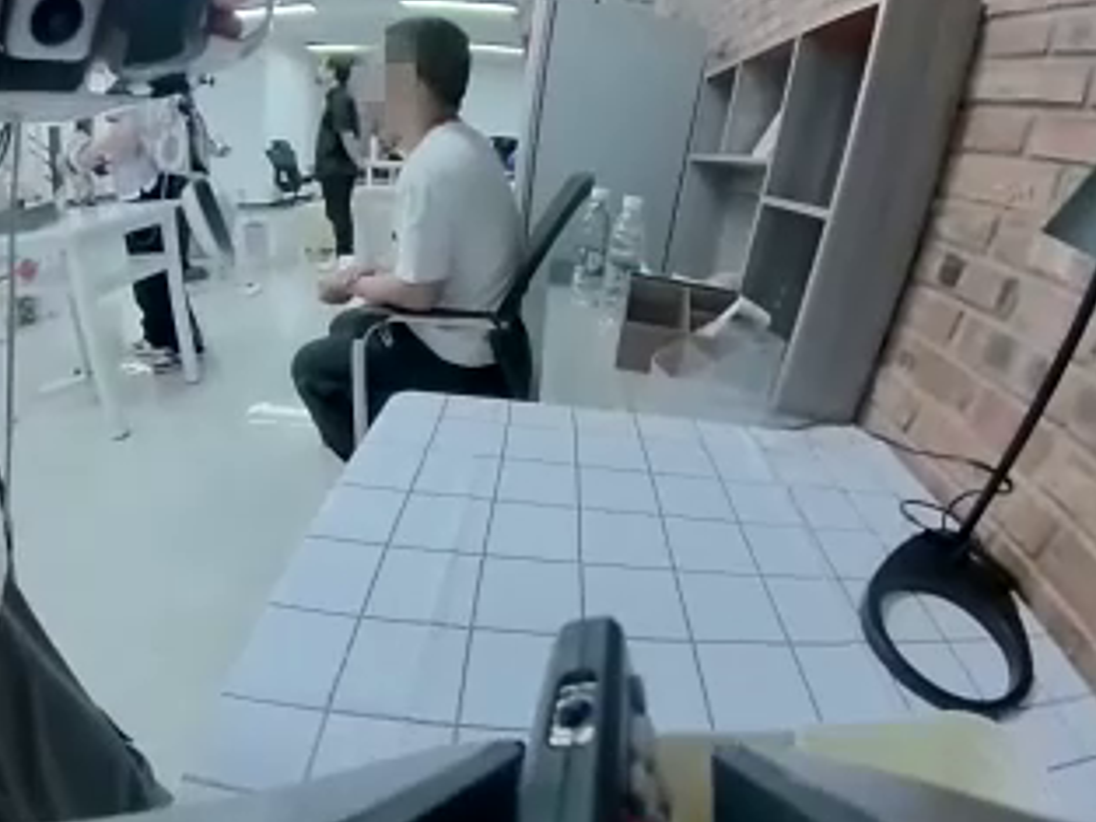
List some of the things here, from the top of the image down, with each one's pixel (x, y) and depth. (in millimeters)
1. clear plastic bottle: [593, 232], 992 mm
2. clear plastic bottle: [625, 250], 886 mm
3. black office chair: [509, 341], 1297 mm

